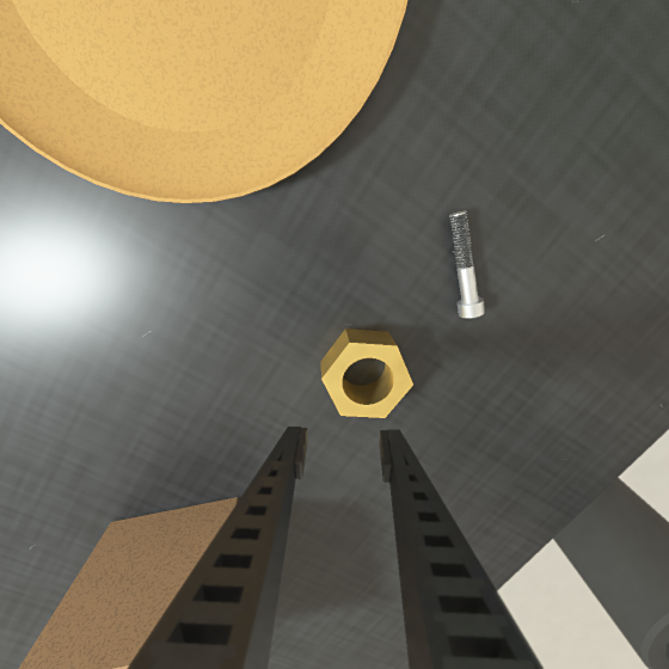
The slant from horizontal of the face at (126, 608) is 90°.
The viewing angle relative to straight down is 20°.
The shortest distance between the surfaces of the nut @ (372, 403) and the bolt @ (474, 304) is 3.5 centimetres.
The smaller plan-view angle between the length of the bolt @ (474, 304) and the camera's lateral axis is 75°.
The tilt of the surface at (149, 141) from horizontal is 20°.
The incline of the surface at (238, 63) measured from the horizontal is 0°.
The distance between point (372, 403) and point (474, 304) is 6.8 centimetres.
